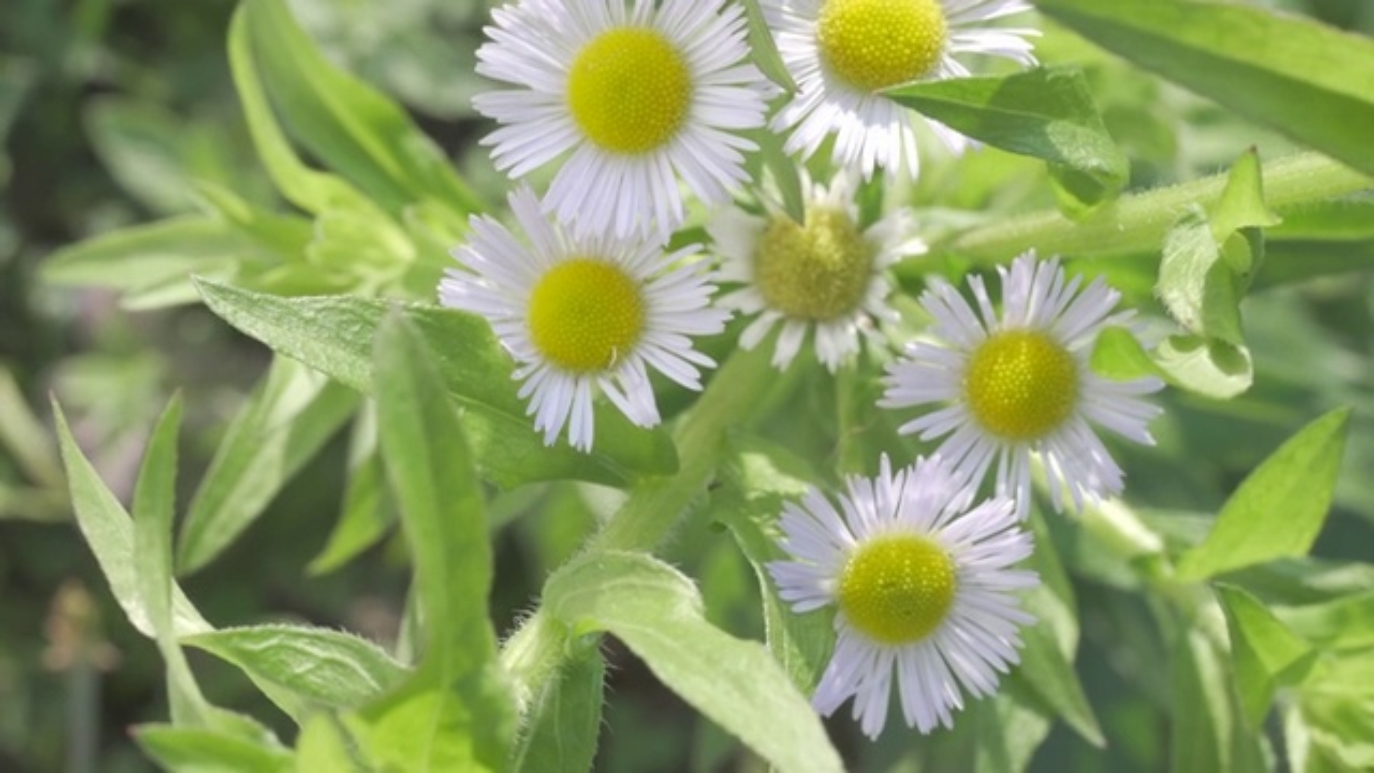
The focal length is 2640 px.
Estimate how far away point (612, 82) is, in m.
0.158
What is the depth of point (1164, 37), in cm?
14.2
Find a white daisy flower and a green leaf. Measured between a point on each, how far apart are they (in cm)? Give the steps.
White daisy flower: pixel (585, 316), depth ≈ 16.0 cm
Green leaf: pixel (460, 372), depth ≈ 16.0 cm
Gap across the image ≈ 0.8 cm
Depth gap = 16.0 − 16.0 = 0.0 cm
Distance = √(gap across the image² + depth gap²) = √(0.8² + 0.0²) = 0.8 cm
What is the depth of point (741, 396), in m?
0.176
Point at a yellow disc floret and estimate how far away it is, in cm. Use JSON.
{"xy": [630, 91], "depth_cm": 15.9}
